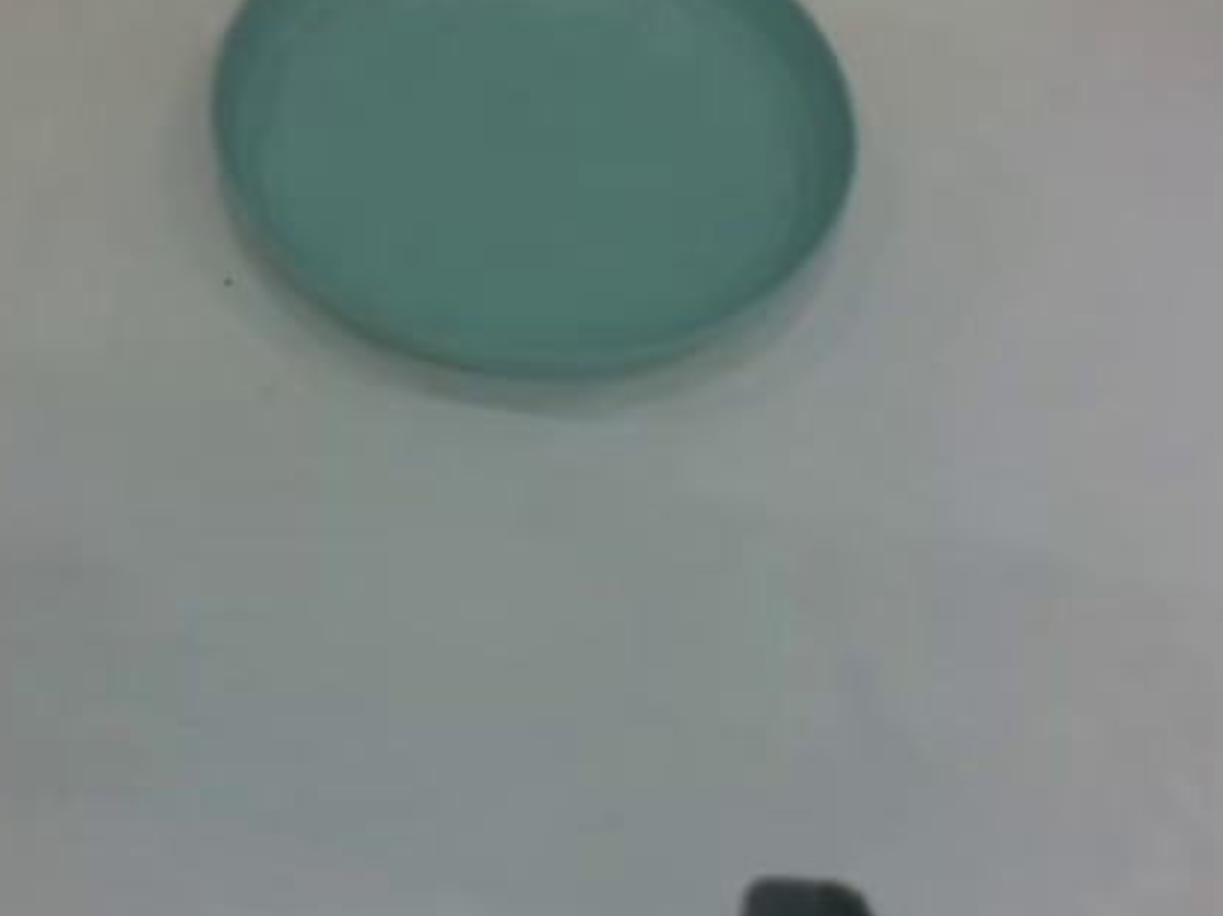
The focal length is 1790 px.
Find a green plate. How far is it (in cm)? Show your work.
Location: (537, 131)
Endpoints: (216, 132), (853, 132)
Size in pixels = 853 − 216 = 637 px
Actual size ≈ 20.5 cm
Depth = focal length × actual size ÷ size in pixels = 1790 × 20.5 ÷ 637 = 57.6 cm
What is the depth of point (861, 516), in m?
0.525
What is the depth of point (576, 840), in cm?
47.0
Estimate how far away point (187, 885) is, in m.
0.461
